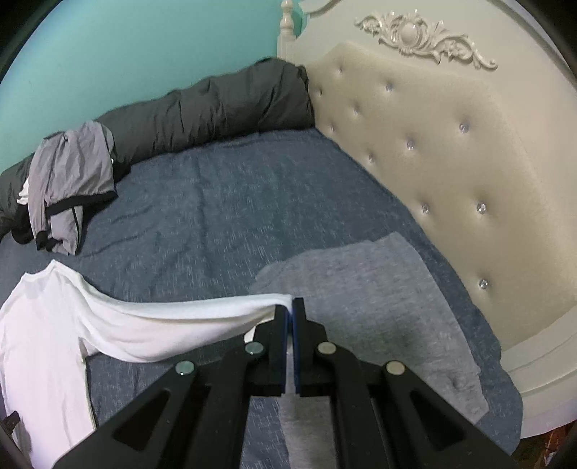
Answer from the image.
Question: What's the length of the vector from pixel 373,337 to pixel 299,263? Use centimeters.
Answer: That's roughly 12.9cm.

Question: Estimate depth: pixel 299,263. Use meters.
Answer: Approximately 0.284m.

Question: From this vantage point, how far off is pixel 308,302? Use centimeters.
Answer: I'd estimate 25.8cm.

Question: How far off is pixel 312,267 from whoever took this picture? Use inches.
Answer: The depth is 10.9in.

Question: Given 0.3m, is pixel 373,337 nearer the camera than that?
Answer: Yes

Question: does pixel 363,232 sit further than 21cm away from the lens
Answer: Yes

